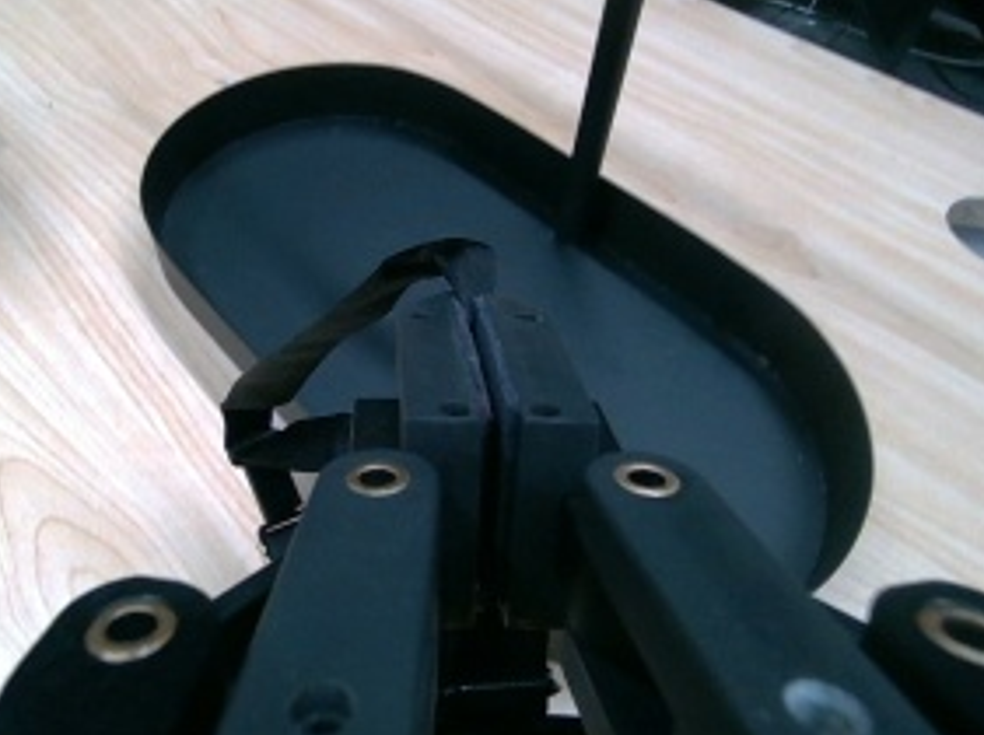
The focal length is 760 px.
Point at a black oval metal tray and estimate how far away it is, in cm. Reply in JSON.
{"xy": [337, 162], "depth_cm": 35.3}
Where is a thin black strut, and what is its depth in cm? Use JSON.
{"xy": [583, 204], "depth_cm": 30.1}
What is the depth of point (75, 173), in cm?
35.0
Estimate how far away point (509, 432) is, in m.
0.08
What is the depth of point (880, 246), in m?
0.33
